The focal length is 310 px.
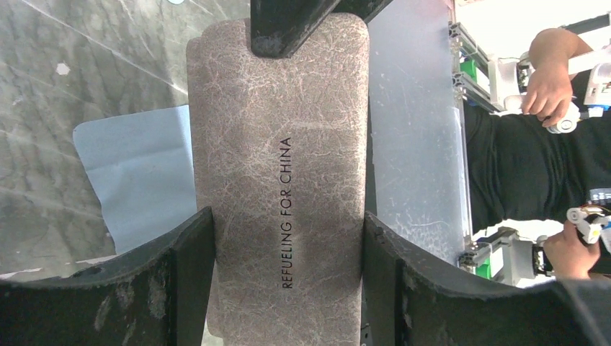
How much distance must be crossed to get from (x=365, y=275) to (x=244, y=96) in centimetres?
8.6

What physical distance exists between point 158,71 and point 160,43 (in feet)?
0.071

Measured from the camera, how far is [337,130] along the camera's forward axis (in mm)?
117

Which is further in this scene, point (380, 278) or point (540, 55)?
point (540, 55)

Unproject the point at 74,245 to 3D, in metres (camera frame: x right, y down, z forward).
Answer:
(-0.139, 0.042, 0.185)

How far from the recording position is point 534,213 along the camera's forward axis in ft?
2.971

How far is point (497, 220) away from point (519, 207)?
7.1 centimetres

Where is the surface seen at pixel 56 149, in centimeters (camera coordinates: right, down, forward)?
(-14.7, -1.5, 18.2)

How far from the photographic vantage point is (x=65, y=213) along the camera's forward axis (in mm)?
183

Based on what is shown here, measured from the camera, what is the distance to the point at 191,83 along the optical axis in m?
0.120

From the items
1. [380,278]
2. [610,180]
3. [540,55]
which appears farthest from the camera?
[540,55]

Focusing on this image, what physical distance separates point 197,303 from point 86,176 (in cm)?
13.8

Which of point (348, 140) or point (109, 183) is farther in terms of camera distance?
point (109, 183)

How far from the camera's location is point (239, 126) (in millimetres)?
119

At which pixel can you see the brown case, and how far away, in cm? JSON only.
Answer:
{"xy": [281, 130], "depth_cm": 11.8}

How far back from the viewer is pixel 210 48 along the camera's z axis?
0.114 m

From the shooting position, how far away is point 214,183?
0.411ft

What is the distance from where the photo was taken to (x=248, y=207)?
0.125 m
